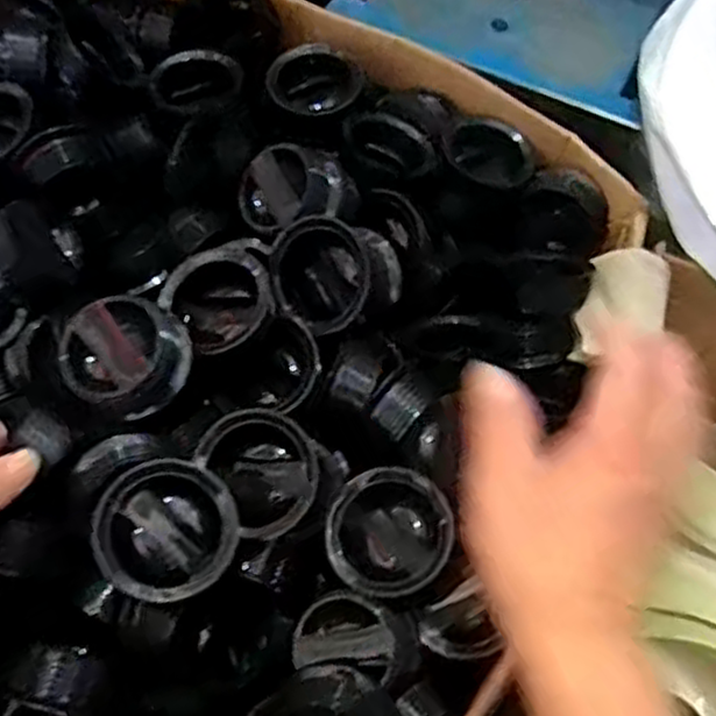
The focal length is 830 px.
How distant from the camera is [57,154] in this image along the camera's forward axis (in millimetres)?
566

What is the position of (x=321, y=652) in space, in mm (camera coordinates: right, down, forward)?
(-19, 156, 437)

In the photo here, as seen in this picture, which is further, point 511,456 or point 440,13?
point 440,13

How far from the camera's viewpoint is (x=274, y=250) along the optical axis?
0.507 metres

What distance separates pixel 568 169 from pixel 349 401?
25.0 cm

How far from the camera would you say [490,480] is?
32.7cm

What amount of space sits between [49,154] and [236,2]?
18.6 centimetres

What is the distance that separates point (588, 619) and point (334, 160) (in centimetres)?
37.7

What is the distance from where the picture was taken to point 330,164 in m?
0.570

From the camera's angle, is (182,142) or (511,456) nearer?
(511,456)

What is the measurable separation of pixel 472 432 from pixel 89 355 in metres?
0.212

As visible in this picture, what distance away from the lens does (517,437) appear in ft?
1.091

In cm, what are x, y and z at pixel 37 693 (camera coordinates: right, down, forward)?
(-16.1, 16.8, 41.1)

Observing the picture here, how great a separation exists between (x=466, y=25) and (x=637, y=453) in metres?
0.554

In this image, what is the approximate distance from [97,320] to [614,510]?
11.06 inches

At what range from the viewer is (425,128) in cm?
60.7

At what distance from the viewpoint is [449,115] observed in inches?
24.04

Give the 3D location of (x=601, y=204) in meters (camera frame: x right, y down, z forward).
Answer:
(0.170, -0.107, 0.589)

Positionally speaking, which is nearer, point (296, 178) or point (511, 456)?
point (511, 456)

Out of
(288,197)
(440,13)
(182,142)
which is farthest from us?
(440,13)

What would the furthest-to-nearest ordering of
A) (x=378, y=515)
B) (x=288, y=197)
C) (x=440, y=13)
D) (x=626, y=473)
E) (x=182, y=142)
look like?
(x=440, y=13) > (x=182, y=142) > (x=288, y=197) > (x=378, y=515) > (x=626, y=473)

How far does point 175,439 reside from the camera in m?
0.465

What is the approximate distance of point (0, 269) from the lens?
0.527 m
